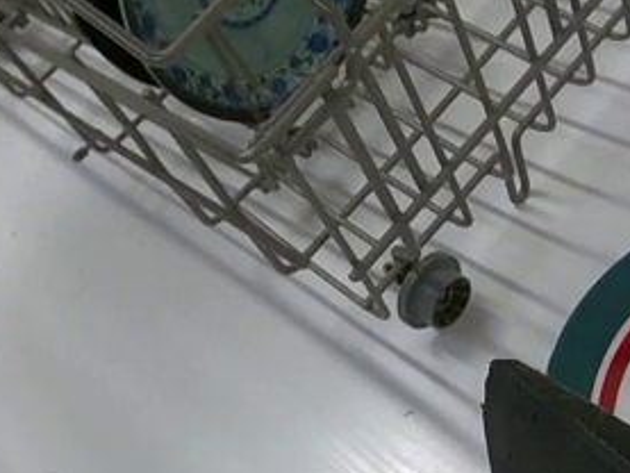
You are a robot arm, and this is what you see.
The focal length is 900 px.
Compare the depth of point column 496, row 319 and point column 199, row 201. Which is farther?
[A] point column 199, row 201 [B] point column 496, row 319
A
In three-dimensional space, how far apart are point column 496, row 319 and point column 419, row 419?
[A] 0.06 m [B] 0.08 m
A
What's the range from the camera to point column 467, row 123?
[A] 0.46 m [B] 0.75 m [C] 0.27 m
A
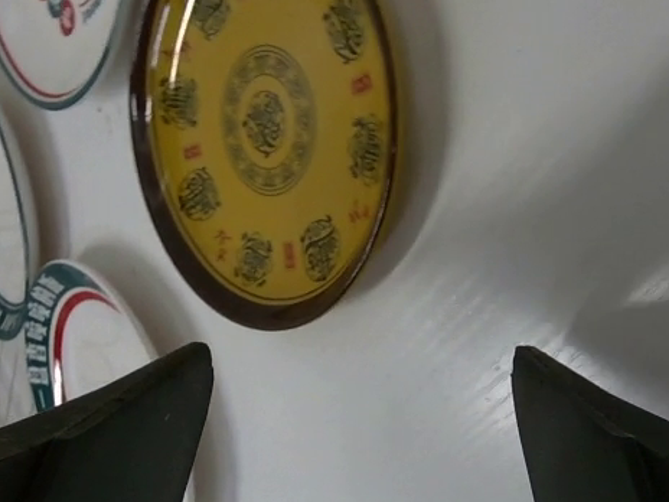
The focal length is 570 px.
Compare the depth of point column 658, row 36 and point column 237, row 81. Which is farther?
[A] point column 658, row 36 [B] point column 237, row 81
B
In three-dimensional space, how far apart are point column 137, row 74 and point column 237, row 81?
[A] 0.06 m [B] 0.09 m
A
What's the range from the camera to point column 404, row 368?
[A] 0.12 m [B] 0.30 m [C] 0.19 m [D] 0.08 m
C
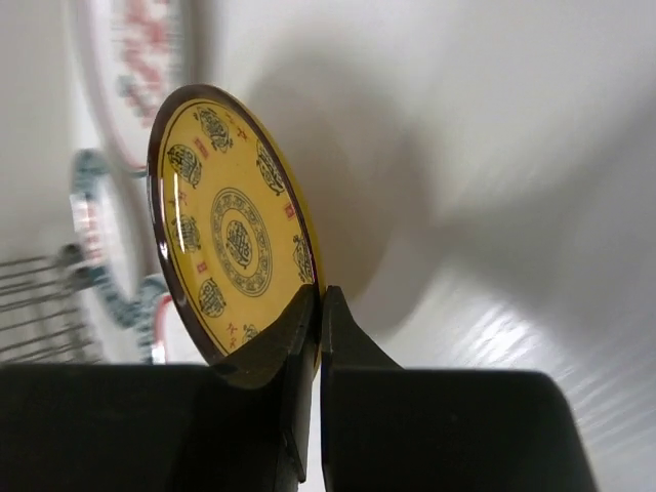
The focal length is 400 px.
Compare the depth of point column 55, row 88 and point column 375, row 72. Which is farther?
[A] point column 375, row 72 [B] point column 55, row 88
B
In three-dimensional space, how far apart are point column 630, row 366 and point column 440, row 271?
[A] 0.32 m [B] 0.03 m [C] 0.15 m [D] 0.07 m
D
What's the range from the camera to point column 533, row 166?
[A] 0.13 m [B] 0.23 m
A
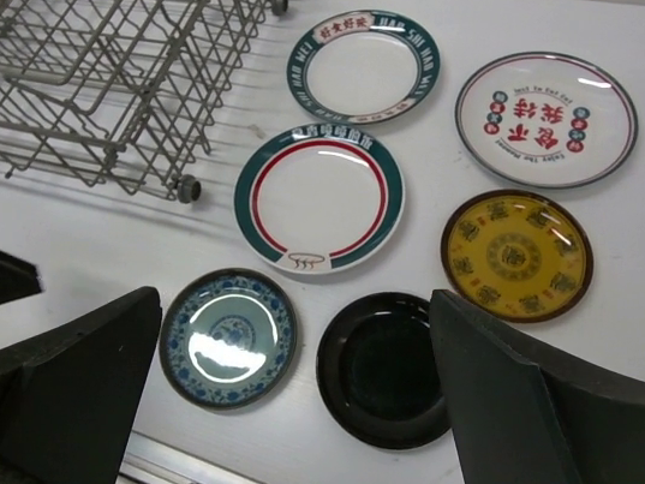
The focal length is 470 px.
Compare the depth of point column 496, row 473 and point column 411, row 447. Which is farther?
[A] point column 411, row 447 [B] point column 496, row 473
A
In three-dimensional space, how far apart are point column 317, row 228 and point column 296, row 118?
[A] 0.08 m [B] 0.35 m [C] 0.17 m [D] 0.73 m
C
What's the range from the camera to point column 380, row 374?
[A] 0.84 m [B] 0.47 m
B
